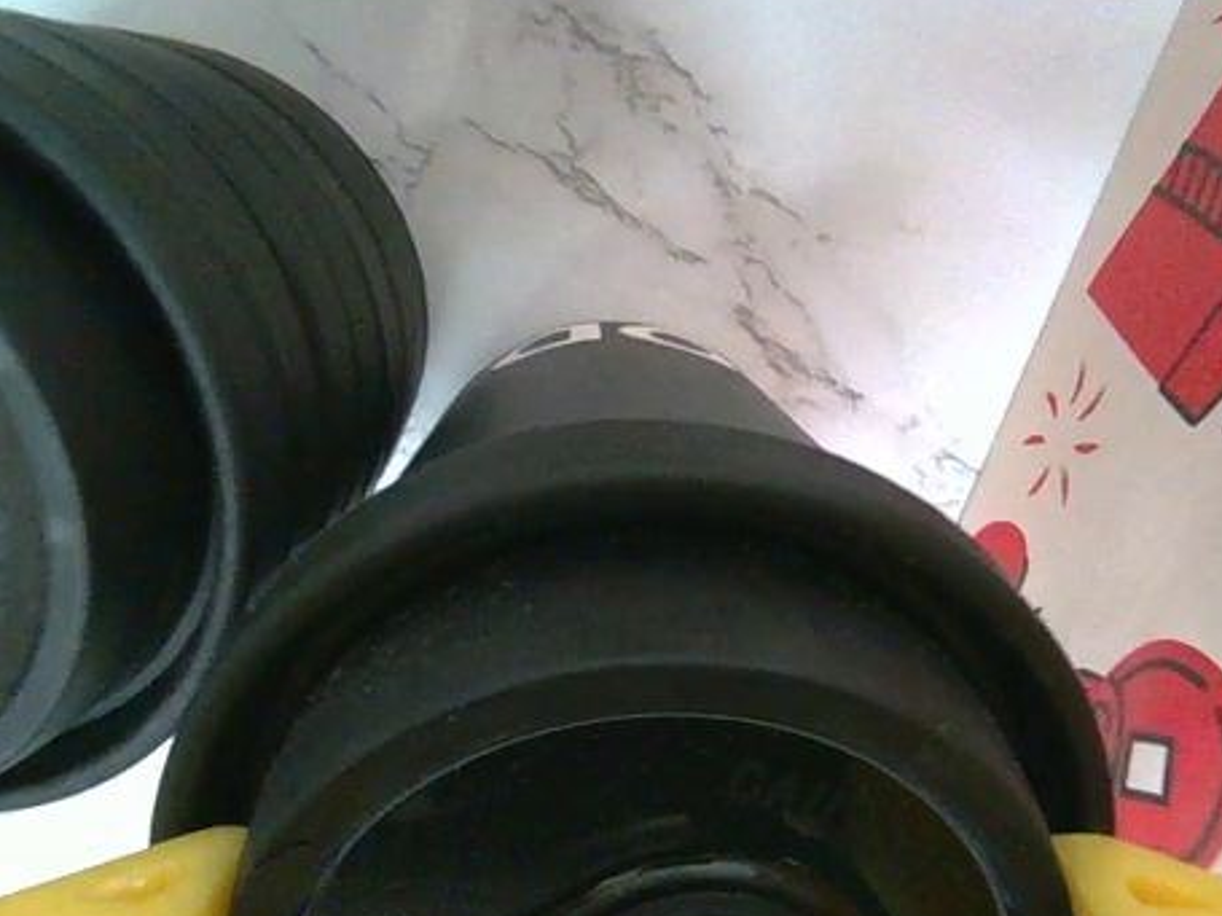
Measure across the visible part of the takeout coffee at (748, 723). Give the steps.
True size ≈ 7.6 cm
Opposite edges: (183, 723), (1094, 723)
Apparent size = 1094 − 183 = 911 px
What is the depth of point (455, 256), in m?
0.185
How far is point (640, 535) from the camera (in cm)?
8.1
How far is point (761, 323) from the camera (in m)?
0.192
